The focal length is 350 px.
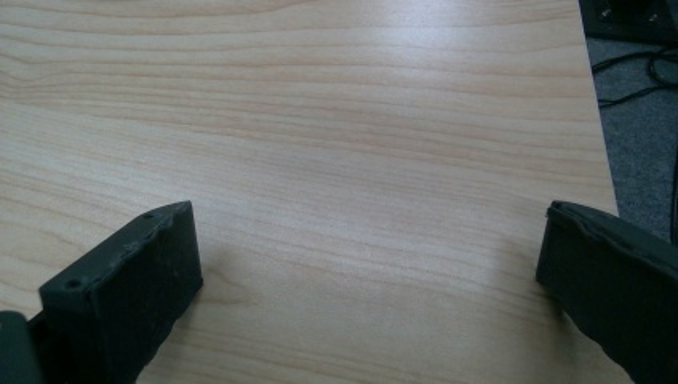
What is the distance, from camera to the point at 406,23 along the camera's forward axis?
0.14m

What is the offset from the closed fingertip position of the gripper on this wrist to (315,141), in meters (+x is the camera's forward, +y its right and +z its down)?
(0.004, -0.016, -0.023)

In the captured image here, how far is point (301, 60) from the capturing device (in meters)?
0.13

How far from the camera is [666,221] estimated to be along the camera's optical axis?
2.938 ft

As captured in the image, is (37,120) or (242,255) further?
(37,120)

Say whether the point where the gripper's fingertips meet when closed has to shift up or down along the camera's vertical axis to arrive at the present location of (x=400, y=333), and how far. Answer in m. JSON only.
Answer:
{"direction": "down", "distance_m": 0.030}

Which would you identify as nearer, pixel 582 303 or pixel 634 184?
pixel 582 303

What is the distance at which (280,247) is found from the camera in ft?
0.33

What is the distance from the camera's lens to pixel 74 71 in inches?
5.16

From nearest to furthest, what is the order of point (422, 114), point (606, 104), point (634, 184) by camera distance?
point (422, 114)
point (634, 184)
point (606, 104)

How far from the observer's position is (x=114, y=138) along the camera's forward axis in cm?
11.7

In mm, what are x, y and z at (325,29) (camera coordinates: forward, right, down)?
(140, -5, -65)

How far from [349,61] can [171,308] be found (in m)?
0.10

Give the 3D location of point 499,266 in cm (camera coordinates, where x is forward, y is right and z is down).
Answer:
(9.7, 4.5, 2.1)

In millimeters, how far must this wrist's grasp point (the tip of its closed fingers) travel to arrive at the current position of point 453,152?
35

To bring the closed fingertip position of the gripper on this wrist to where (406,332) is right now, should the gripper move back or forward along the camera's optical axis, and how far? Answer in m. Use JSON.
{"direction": "back", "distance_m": 0.022}

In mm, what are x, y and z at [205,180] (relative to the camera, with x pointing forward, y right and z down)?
(110, -42, -4)

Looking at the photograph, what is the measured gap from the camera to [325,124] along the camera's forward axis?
0.12 meters

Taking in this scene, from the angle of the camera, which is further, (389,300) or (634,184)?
(634,184)

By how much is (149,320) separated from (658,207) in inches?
48.08

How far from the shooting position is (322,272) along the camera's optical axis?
3.82 inches

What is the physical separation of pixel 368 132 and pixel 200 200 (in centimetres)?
5.8

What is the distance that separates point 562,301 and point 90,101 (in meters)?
0.16

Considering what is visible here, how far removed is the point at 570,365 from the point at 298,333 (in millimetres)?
69

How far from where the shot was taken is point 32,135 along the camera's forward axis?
0.12 m

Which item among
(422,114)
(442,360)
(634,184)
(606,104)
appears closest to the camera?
(442,360)

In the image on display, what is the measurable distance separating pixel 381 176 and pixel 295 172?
0.03m
